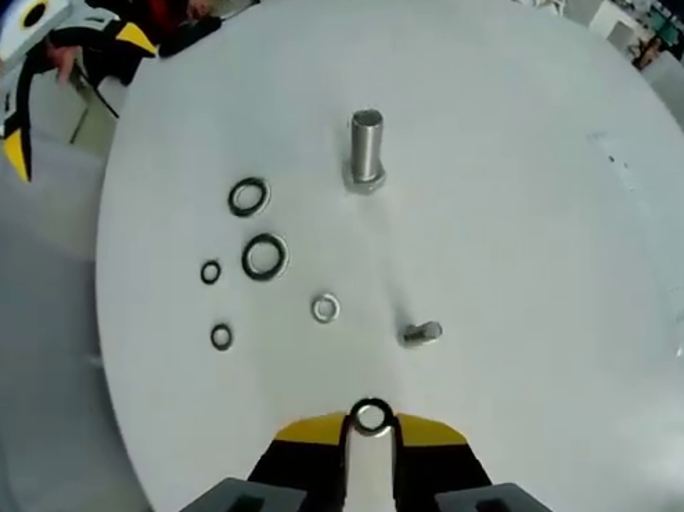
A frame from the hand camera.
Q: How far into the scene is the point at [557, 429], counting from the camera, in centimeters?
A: 15
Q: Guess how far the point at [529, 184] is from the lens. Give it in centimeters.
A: 22
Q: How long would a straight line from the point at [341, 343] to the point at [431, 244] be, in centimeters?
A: 9
